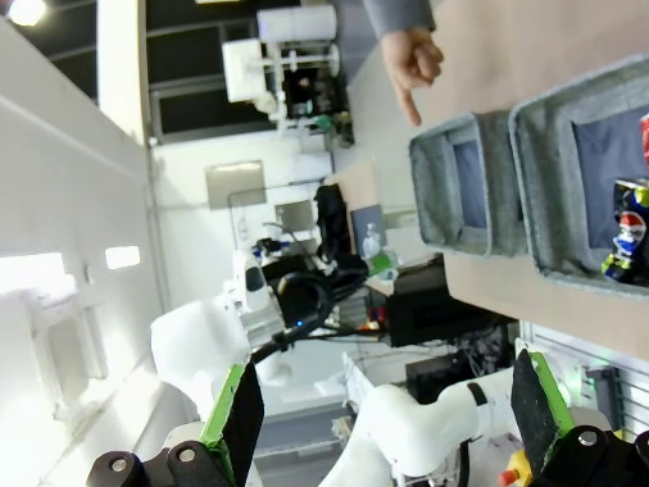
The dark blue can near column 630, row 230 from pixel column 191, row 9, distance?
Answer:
698.9 cm
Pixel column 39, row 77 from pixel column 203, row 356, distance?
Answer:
315.1 cm
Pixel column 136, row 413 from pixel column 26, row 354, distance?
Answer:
169.3 cm
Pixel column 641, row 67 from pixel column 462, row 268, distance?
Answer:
63.8 cm
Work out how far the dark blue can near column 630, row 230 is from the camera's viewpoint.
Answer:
40.6 cm
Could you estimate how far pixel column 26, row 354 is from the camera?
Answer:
211.8 cm
